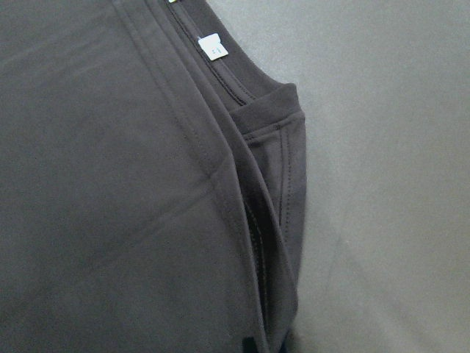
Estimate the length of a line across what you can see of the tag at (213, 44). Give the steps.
Actual size: about 1.3 cm
Endpoints: (203, 51), (220, 41)
Apparent size = sqrt((220 - 203)^2 + (51 - 41)^2) = 20 px
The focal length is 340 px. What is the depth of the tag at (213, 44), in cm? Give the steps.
Depth = focal length * actual size / apparent size = 340 * 1.3 / 20 = 22.1 cm
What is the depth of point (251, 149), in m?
0.189
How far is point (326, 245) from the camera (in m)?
0.170
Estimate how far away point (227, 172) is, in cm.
18.4
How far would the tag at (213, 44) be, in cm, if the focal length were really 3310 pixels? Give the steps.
Depth = focal length * actual size / apparent size = 3310 * 1.3 / 20 = 215.2 cm
